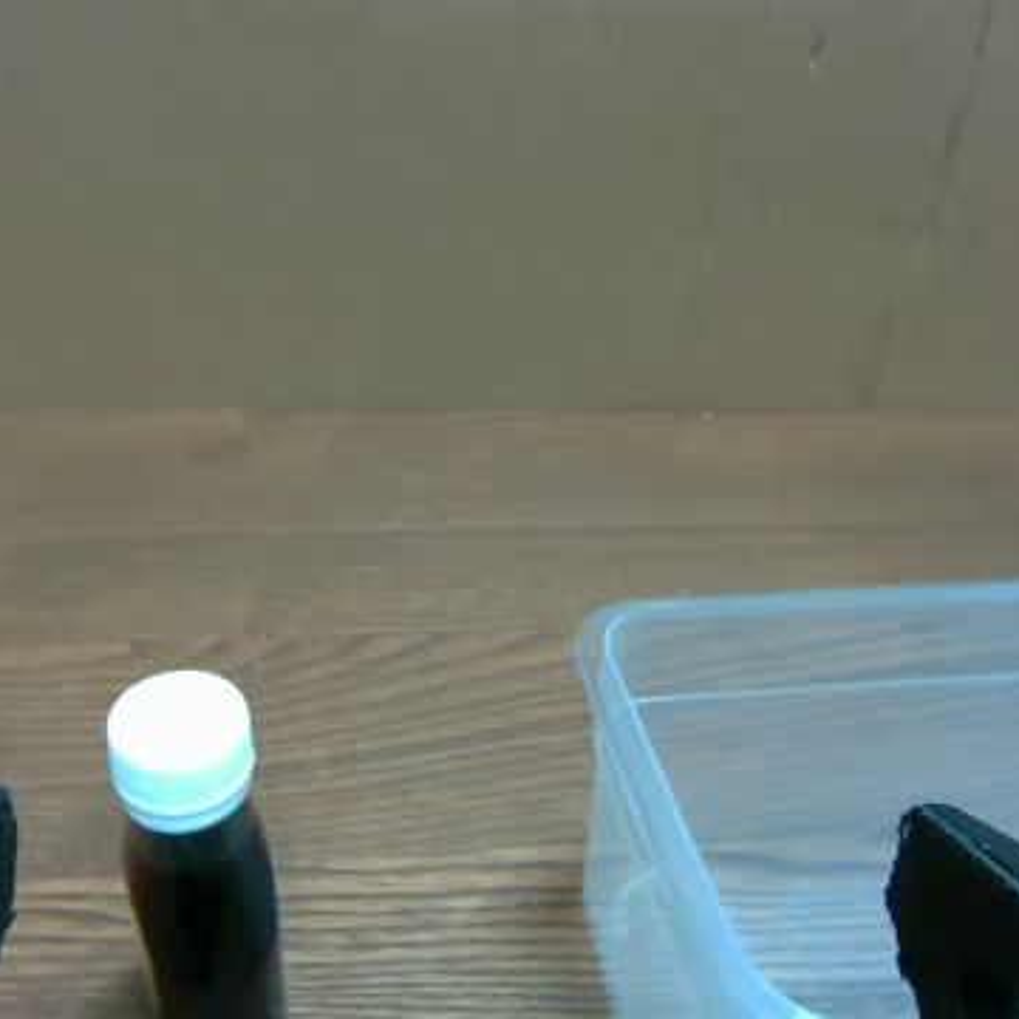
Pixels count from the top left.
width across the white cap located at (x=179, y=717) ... 3 cm
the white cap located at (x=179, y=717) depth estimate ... 19 cm
